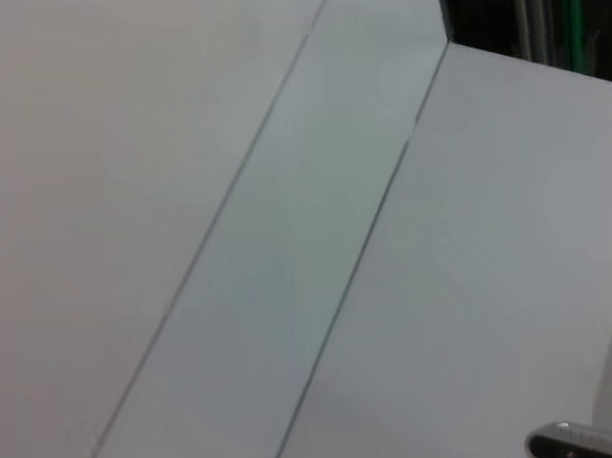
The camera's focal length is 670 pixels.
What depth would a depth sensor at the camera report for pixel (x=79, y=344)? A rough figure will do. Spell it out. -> Fifty-five centimetres.
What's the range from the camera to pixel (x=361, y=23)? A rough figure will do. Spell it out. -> Eighty-eight centimetres.
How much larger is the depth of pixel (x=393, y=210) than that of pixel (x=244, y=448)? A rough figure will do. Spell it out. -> Twenty-four centimetres.
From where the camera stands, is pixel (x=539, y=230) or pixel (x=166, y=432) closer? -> Pixel (x=166, y=432).
